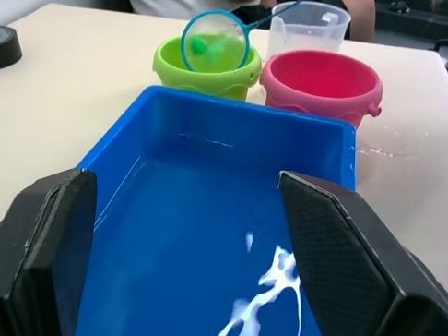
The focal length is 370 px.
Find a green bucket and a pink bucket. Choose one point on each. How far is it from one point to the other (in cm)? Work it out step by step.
Green bucket: pixel (231, 83), depth ≈ 34.7 cm
Pink bucket: pixel (345, 80), depth ≈ 36.7 cm
Difference across the image ≈ 11.9 cm
Depth difference = 36.7 − 34.7 = 2.0 cm
Total distance = √(difference across the image² + depth difference²) = √(11.9² + 2.0²) = 12.1 cm
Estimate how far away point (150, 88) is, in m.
0.334
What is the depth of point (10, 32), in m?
0.565
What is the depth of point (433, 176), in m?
0.354
